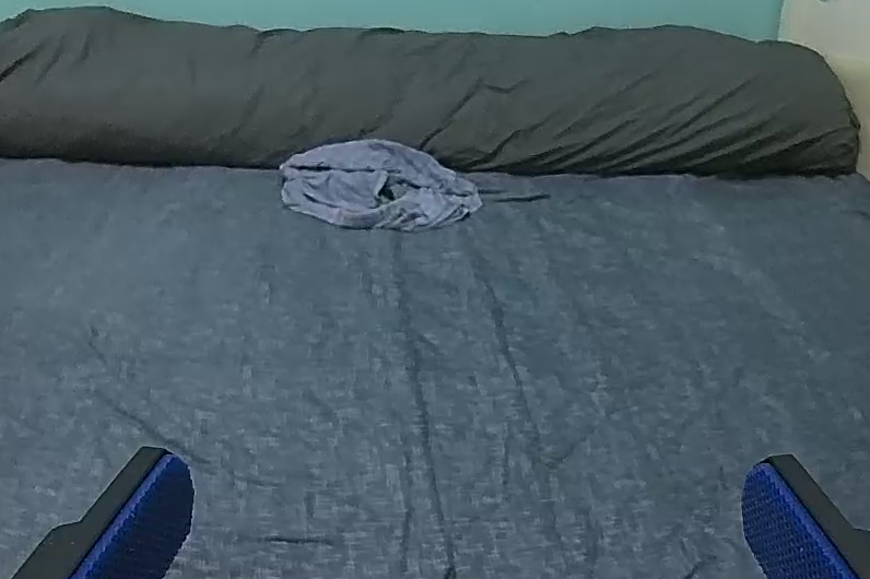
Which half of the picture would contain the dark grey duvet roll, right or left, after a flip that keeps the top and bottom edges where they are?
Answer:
right
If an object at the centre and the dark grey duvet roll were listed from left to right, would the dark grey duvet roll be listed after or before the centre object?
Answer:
before
